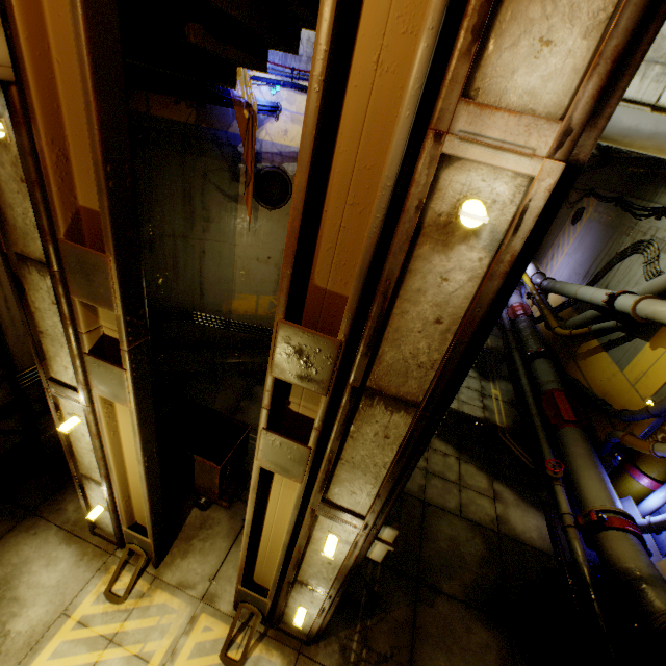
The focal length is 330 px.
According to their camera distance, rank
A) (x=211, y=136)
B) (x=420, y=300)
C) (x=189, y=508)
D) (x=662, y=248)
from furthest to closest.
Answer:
(x=662, y=248)
(x=211, y=136)
(x=189, y=508)
(x=420, y=300)

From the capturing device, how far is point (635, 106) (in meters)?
5.40

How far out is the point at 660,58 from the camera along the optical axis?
198 inches

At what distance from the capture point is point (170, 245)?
22.6 feet

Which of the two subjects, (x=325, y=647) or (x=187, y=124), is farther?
(x=187, y=124)

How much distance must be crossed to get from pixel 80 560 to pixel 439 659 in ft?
17.4

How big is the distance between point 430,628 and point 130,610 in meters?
4.25

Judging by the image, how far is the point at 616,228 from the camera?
11.9 meters

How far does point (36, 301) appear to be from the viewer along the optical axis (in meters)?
2.96

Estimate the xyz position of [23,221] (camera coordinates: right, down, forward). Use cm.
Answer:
(-238, -86, 256)

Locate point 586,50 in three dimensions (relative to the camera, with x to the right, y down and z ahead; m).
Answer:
(0.95, -1.06, 1.25)

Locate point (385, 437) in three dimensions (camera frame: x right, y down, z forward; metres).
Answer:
(0.39, 0.77, 2.45)

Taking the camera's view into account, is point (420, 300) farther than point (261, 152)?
No

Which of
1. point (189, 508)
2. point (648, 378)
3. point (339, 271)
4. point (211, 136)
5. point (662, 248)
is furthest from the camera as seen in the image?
point (662, 248)

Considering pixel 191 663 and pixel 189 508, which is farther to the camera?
pixel 189 508

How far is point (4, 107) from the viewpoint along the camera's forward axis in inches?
84.4

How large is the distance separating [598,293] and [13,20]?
466 inches

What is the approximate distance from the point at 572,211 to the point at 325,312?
18.9 m

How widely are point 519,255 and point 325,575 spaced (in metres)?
3.76

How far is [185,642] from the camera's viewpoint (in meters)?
4.29

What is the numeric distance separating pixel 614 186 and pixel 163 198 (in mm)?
16021

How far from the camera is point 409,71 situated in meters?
1.51

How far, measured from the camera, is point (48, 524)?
503 centimetres
